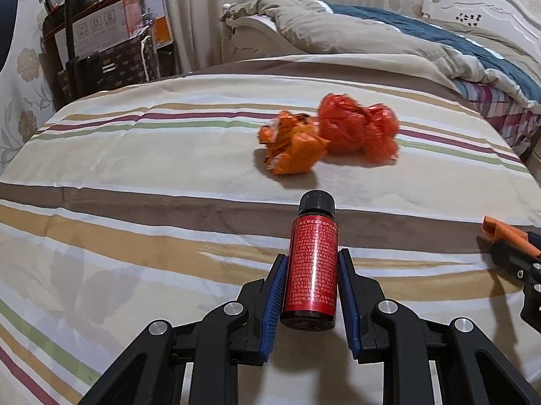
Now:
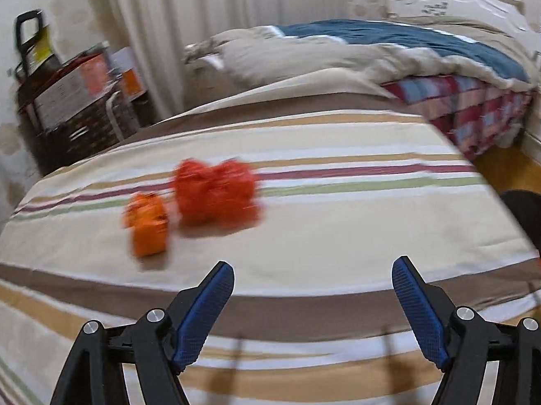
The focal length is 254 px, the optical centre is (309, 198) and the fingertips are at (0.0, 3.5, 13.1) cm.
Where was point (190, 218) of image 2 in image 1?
[339, 146]
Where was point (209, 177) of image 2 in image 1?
[366, 113]
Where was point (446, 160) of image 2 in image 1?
[505, 151]
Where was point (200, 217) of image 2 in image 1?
[349, 147]
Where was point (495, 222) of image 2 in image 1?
out of view
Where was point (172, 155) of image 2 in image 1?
[276, 92]
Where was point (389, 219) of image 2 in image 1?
[483, 180]
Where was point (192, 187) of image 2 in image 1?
[351, 118]
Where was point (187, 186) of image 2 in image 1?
[346, 115]
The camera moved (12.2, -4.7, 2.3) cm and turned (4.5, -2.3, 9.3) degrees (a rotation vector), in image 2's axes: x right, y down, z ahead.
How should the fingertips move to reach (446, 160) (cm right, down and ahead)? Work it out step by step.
In image 1: (505, 151)
Lens distortion: too large to triangulate
Estimated depth ~ 23.7 cm
Right of the camera ~ 14.4 cm
Down from the camera ~ -4.0 cm
From the fingertips = (right, down, depth) - fingertips = (14.4, -4.0, 23.7) - (0.0, 3.5, 13.1) = (14.4, -7.5, 10.6) cm
Would the fingertips close on that exact spot? no
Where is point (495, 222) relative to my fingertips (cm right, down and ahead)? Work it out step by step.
In image 1: out of view, so can't triangulate
Estimated depth ~ 17.0 cm
Right of the camera ~ 15.6 cm
Down from the camera ~ 2.0 cm
From the fingertips = (right, down, depth) - fingertips = (15.6, 2.0, 17.0) - (0.0, 3.5, 13.1) = (15.6, -1.5, 3.9) cm
Would the fingertips close on that exact spot? no
